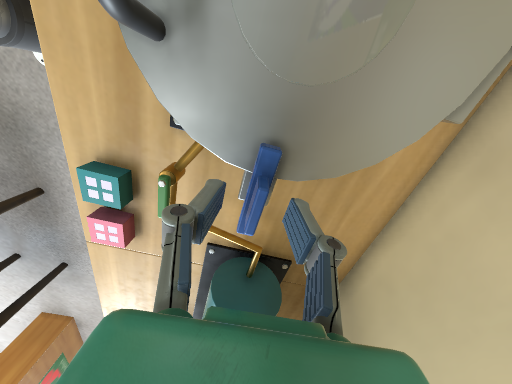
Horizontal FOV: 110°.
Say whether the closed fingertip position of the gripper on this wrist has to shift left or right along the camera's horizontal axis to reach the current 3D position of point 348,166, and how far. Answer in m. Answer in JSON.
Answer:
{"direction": "right", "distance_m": 0.073}

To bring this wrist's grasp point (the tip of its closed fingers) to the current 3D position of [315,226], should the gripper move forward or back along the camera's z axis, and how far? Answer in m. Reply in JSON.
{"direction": "back", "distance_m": 0.021}

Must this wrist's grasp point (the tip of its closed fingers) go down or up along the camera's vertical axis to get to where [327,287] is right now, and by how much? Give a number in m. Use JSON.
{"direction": "down", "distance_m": 0.025}

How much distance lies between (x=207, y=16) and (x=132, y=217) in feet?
1.25

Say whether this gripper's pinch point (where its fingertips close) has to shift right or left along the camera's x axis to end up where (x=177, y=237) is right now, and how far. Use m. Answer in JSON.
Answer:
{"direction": "left", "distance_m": 0.032}

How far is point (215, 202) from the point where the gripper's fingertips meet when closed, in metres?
0.03

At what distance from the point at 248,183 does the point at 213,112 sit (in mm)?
60

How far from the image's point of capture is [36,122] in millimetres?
1138

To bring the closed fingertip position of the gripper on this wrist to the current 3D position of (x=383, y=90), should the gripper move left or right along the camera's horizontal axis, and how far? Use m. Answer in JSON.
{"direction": "right", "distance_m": 0.083}

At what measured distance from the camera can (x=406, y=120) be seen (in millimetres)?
125

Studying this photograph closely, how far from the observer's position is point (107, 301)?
0.52 m

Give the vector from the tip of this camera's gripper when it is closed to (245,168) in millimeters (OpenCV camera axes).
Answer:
(-8, -31, 18)

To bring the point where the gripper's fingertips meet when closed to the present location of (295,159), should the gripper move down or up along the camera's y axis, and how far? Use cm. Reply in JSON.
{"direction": "up", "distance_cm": 3.8}

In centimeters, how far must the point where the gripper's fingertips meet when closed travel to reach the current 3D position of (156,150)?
26.1

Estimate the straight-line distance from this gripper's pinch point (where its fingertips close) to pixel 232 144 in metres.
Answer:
0.05

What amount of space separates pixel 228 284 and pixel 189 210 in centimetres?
30.1

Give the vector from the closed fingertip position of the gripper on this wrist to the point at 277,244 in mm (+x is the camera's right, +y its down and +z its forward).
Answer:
(48, 105, 275)

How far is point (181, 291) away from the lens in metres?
0.06

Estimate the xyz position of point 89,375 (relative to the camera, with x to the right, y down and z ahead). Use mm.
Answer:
(-26, 28, 28)

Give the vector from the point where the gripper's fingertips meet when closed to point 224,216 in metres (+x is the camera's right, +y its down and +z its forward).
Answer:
(-0.064, 0.038, 0.242)
